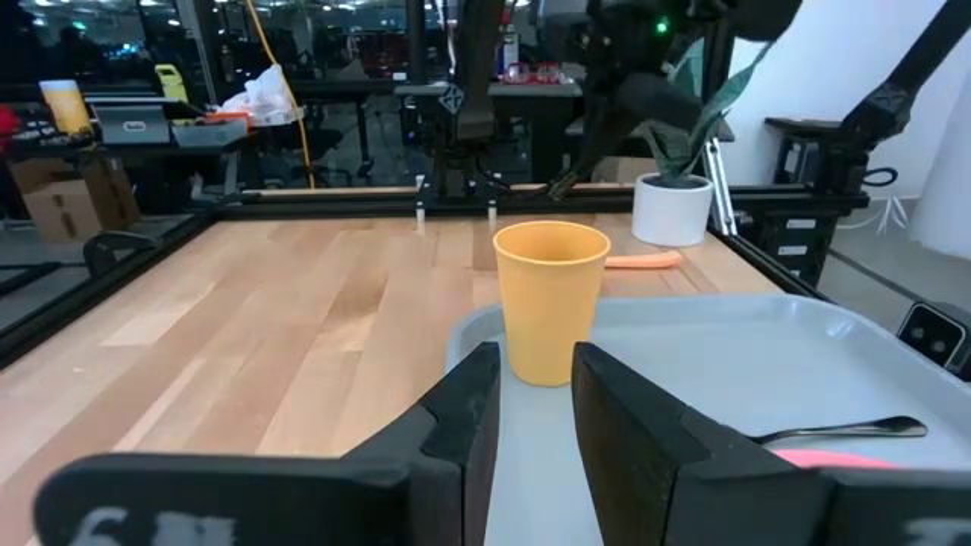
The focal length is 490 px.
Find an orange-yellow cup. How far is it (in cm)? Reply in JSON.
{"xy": [543, 325], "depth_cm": 35.5}
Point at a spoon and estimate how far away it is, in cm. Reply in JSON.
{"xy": [901, 426], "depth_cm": 33.8}
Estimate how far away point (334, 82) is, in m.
3.02
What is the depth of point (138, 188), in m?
3.12
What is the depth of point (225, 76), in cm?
264.3
